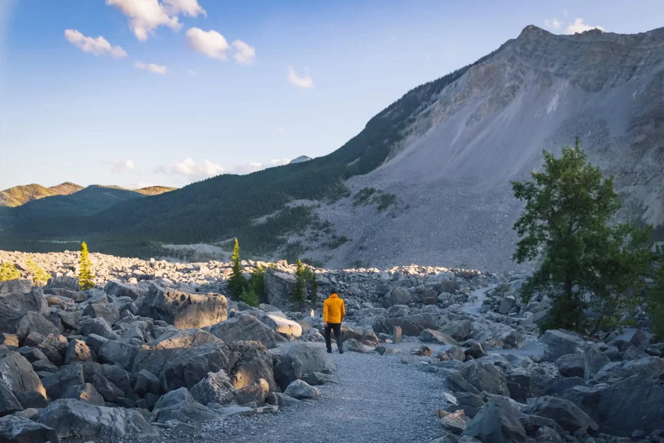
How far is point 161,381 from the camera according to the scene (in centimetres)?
1090

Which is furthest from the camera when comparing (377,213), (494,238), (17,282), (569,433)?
(377,213)

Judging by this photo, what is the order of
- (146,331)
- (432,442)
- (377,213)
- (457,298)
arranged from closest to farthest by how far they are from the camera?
(432,442), (146,331), (457,298), (377,213)

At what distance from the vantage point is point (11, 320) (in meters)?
12.4

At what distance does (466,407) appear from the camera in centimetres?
1033

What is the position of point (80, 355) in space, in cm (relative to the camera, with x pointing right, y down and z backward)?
(-555, 297, -1142)

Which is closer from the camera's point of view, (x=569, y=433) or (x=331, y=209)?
(x=569, y=433)

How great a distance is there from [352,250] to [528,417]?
51559mm

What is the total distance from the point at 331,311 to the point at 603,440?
7.97 meters

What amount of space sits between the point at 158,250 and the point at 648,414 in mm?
62734

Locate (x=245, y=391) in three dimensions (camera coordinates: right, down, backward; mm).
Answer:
(-1674, 3286, -10000)

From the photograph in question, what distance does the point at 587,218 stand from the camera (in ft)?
61.4

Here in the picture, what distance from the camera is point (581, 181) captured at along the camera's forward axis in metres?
18.5

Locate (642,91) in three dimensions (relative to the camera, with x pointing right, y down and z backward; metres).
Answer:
(38.30, -15.97, -63.69)

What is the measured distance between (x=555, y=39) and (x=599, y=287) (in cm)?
7172

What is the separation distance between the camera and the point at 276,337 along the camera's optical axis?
15.4 m

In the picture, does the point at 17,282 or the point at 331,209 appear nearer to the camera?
the point at 17,282

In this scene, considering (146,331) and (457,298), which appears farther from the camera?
(457,298)

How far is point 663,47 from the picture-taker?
66438mm

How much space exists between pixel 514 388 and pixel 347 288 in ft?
60.5

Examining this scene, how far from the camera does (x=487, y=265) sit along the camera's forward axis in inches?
1849

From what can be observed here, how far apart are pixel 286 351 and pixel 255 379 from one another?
2.75 m

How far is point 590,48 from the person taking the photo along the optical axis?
73562mm
